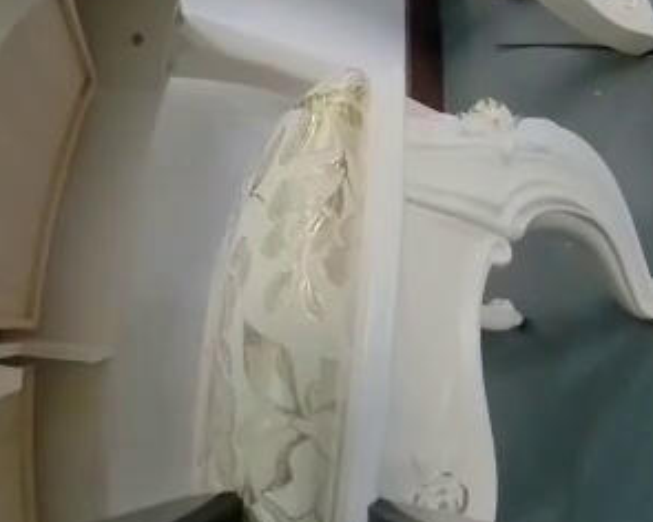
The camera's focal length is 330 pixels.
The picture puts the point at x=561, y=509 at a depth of 26.1cm.
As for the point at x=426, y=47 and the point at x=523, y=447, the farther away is the point at x=426, y=47.
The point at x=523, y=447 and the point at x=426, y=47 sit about 77.6cm from each other.
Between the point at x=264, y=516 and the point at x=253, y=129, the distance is 52.6cm.
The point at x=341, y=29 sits 60.4cm from the camera.
